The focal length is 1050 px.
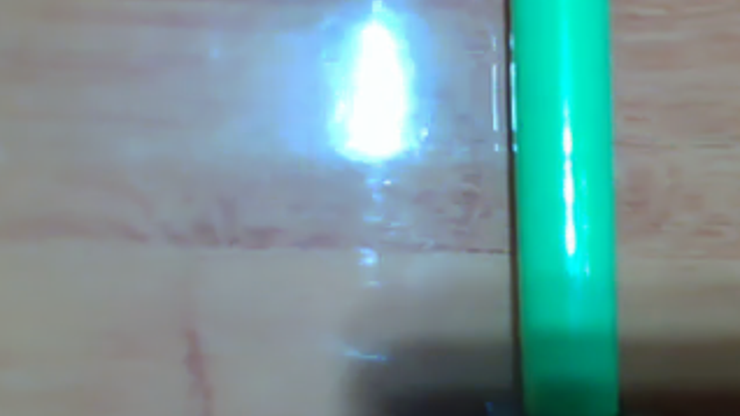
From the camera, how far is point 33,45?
0.23m

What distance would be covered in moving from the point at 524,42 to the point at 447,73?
4.1 cm

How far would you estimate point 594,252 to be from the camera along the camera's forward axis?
180 millimetres

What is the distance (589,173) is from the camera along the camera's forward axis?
18.0 cm

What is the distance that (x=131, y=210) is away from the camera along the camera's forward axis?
0.22 meters

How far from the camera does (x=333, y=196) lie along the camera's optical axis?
22.4cm

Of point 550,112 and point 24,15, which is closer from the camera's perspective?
point 550,112

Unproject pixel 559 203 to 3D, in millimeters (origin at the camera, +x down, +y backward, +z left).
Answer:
(-1, -179, -33)

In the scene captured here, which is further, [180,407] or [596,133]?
[180,407]

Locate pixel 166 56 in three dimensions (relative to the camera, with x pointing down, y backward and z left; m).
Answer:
(-0.032, -0.225, 0.043)

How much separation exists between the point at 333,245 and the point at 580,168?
64 mm

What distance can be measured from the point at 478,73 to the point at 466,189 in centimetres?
2.5

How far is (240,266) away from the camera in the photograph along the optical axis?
0.22m

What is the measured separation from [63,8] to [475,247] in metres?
0.10

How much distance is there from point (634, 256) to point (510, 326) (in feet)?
0.10

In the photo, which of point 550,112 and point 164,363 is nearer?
point 550,112

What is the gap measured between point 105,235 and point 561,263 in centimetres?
10.0

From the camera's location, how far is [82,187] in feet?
0.74

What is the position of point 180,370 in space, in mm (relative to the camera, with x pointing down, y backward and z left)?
(34, -224, 40)

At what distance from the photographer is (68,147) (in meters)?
0.22

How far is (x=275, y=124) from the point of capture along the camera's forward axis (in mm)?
224
